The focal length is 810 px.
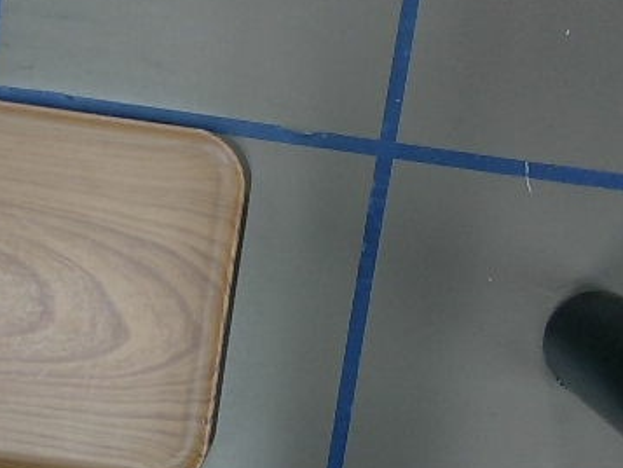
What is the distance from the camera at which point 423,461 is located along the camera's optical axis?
0.520m

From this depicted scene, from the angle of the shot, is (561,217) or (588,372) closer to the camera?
(588,372)

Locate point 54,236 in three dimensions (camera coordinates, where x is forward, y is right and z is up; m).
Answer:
(0.477, -0.155, -0.002)

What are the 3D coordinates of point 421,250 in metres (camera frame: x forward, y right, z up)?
(0.502, 0.067, -0.010)

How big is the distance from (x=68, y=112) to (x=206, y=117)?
0.269ft

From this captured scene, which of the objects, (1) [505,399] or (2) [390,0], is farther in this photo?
(1) [505,399]

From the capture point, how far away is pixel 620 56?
0.500 meters

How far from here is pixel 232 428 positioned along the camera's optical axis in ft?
1.655

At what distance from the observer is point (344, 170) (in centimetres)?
49.1

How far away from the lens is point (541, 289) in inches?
20.23

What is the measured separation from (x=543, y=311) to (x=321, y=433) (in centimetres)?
15.7

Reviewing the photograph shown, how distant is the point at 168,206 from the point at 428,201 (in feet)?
0.518

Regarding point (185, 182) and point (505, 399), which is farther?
point (505, 399)

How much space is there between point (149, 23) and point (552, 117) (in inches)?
9.79

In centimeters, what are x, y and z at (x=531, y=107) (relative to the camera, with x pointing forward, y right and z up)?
(49.8, 13.2, 7.7)

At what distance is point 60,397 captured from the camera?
489 millimetres

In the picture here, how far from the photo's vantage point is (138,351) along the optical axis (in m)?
0.490

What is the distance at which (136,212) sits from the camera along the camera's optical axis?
480mm

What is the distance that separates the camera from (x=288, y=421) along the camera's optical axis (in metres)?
0.508

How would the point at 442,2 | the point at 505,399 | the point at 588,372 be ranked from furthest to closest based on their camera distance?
the point at 505,399 > the point at 442,2 > the point at 588,372

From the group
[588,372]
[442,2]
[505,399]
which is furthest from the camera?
[505,399]

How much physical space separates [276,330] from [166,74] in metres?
0.170

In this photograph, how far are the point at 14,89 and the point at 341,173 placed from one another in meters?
0.201
